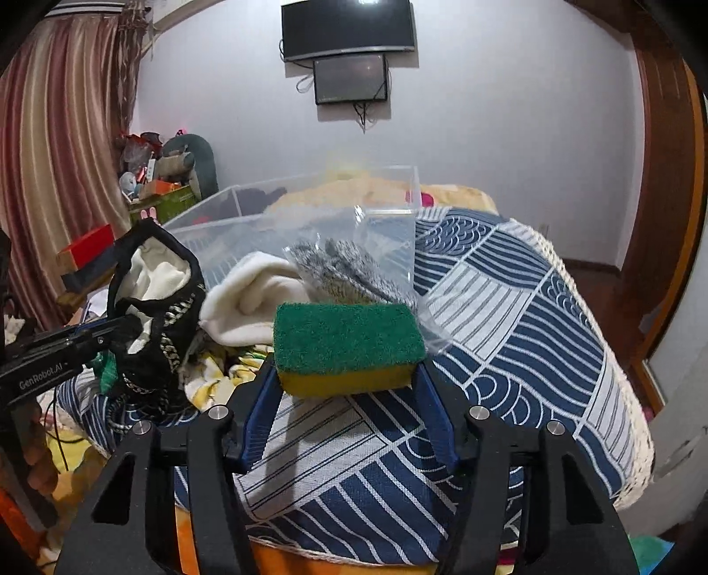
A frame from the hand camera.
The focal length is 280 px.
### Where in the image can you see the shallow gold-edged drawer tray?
I can't tell, because I don't see any shallow gold-edged drawer tray.

